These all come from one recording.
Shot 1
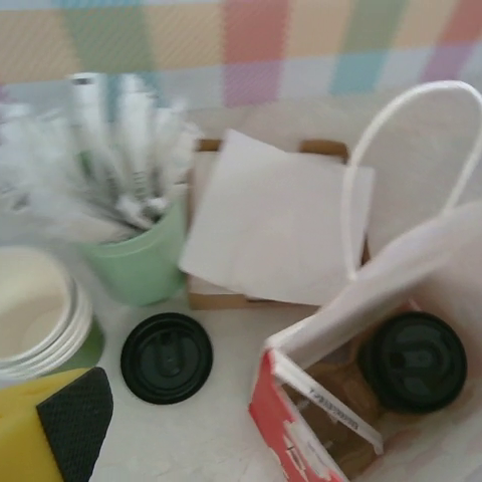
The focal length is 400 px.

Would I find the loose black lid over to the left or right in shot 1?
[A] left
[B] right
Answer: [A] left
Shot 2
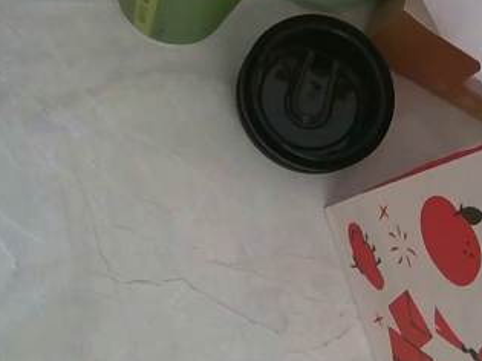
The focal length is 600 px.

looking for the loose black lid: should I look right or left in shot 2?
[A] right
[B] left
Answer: [A] right
